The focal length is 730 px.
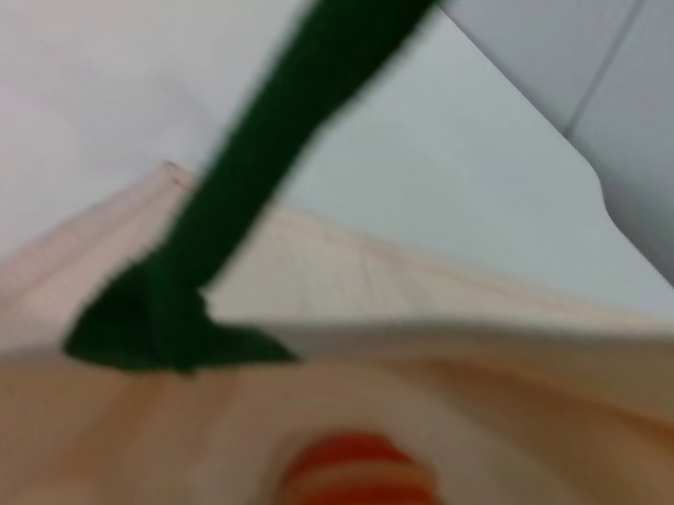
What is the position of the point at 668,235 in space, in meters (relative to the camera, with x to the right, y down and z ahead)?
(0.214, -0.011, 0.478)

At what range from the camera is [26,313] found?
333mm

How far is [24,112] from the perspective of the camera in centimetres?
43.1

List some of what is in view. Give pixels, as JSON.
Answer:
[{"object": "green handle", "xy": [305, 115]}]

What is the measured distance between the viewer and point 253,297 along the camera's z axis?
367 mm

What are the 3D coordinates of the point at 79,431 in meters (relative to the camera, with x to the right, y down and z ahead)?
(-0.104, 0.073, 0.300)

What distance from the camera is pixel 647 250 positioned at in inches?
19.37

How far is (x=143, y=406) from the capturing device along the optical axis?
0.31m

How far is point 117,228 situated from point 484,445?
0.21m

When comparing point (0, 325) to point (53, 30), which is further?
point (53, 30)

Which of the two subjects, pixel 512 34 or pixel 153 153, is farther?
pixel 512 34

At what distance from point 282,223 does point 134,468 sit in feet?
0.53

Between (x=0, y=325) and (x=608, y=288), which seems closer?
(x=0, y=325)

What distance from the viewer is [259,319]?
0.36 metres

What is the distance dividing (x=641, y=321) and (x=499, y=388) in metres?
0.10

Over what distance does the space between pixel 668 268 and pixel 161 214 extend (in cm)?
32.2

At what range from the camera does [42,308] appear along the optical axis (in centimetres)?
33.6

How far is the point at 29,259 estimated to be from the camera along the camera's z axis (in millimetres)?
356
